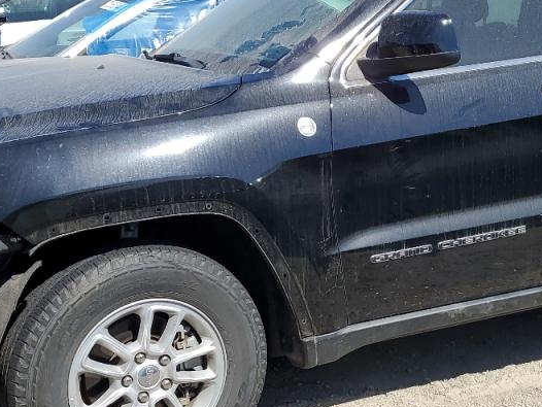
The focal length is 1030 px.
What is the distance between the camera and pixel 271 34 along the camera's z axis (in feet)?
13.4

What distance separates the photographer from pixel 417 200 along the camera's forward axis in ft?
12.3

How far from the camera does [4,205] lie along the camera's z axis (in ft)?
10.8

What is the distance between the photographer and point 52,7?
33.1 feet

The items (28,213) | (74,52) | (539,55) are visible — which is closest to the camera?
(28,213)

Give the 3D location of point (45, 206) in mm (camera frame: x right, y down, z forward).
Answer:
(-701, 11, 3325)

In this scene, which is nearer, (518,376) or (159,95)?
(159,95)

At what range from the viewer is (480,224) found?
385 centimetres

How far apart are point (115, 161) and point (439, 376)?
6.20 feet

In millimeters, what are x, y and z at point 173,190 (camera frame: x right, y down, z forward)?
(-316, -43, 3435)

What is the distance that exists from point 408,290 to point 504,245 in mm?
427

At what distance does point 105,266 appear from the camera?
342 centimetres

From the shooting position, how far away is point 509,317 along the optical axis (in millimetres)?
5154

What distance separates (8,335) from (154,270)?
0.51m

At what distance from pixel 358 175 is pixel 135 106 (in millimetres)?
804

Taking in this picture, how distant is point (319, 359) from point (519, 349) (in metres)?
1.39

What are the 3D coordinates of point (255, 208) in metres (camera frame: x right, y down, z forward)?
(-0.05, 0.02, 3.54)

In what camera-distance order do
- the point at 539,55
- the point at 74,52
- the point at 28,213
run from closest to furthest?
1. the point at 28,213
2. the point at 539,55
3. the point at 74,52

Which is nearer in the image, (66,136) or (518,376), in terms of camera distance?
(66,136)

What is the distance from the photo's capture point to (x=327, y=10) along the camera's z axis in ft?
13.0

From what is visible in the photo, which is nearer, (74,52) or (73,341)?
(73,341)

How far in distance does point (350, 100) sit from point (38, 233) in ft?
3.81

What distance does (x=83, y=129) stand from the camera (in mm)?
3440
